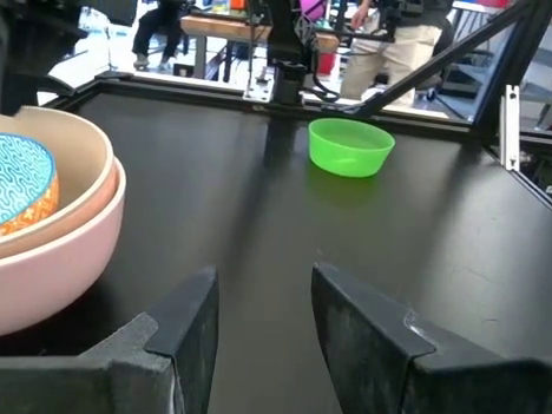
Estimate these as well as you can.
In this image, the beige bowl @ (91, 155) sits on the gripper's left.
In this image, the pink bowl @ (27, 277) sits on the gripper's left.
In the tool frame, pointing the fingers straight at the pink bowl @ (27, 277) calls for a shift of 11.9 centimetres left and 4.6 centimetres down.
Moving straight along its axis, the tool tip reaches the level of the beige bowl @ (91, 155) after 18.8 centimetres.
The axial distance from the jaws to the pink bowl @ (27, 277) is 8.3 centimetres.
